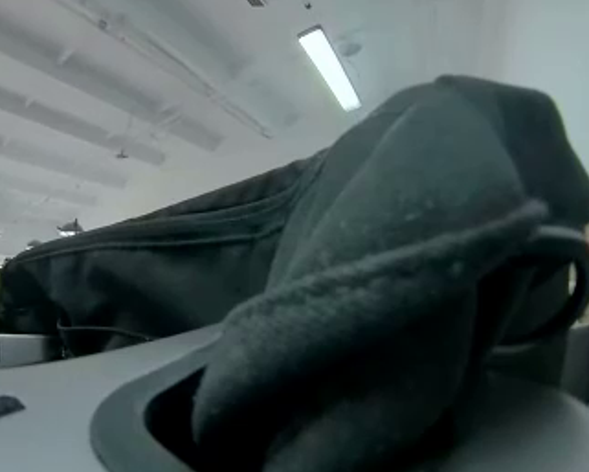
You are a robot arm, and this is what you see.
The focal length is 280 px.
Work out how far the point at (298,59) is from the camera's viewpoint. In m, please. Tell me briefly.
Roughly 2.51 m.
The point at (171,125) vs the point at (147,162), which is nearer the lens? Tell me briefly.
The closer one is the point at (171,125).
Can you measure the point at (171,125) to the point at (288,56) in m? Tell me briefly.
Roughly 2.01 m.
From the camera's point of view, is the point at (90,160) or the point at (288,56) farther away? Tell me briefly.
The point at (90,160) is the farther one.
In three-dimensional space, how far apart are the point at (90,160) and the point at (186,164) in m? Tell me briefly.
About 1.67 m, straight-line.
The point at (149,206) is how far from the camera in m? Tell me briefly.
4.97 m from the camera.
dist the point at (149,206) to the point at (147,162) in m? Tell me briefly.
Close to 0.94 m.
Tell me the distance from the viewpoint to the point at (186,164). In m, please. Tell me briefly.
It's 4.66 m away.
